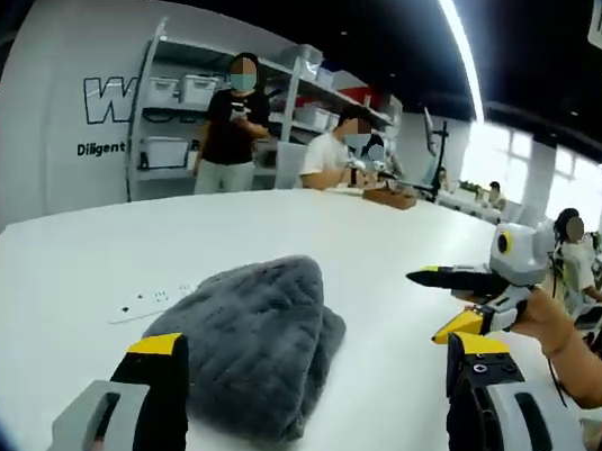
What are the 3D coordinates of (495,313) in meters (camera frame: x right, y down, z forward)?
(0.174, 0.078, 0.151)

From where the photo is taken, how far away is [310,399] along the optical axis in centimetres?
17.7

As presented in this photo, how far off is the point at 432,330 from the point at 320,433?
0.741ft

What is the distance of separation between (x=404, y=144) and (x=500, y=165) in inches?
87.44

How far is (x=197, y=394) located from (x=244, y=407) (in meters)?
0.036

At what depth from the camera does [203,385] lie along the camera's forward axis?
5.21 inches

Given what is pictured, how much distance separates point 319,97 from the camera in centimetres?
300.0

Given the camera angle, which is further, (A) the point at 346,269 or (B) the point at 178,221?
(B) the point at 178,221

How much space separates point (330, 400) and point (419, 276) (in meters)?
0.195

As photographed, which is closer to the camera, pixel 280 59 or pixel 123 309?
pixel 123 309

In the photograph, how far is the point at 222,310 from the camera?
0.192 metres

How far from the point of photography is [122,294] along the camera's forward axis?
27.2cm

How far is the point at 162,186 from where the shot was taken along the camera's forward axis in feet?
7.039

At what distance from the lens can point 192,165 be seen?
1.978m

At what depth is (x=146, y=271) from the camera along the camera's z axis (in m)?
0.343

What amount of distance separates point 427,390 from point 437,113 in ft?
18.211

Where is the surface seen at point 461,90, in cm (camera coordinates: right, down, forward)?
(290.9, -254.8, 315.0)

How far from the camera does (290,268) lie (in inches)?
9.16

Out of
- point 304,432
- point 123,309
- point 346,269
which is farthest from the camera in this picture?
point 346,269

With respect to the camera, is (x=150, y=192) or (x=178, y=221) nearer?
(x=178, y=221)

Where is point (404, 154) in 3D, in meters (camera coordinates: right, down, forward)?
(2.288, -1.605, 4.831)

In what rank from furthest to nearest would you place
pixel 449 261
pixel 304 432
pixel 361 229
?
pixel 361 229 → pixel 449 261 → pixel 304 432

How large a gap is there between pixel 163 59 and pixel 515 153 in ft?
18.647
